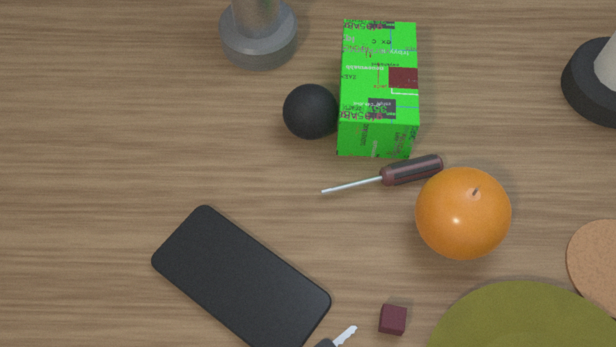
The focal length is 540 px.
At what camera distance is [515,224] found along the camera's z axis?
0.521 metres

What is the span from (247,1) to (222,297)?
0.286m

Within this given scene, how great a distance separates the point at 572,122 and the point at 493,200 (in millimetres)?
194

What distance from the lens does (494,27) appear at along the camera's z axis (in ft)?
2.096

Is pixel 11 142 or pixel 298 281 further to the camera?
pixel 11 142

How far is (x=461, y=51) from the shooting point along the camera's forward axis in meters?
0.622

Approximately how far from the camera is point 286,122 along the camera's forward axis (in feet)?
1.763

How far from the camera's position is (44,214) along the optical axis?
20.67 inches

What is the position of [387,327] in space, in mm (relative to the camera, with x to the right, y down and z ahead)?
(67, 129, 455)

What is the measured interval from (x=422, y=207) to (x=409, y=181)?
0.211 ft

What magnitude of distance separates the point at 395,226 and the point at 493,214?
0.102 meters

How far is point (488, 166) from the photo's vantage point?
21.69 inches

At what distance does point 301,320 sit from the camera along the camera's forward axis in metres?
0.469

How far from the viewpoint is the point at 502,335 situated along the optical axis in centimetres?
46.8

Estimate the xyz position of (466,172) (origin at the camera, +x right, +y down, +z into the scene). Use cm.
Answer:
(13.6, -0.1, 46.7)

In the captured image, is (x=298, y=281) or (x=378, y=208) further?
(x=378, y=208)

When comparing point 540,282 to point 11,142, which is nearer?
point 540,282
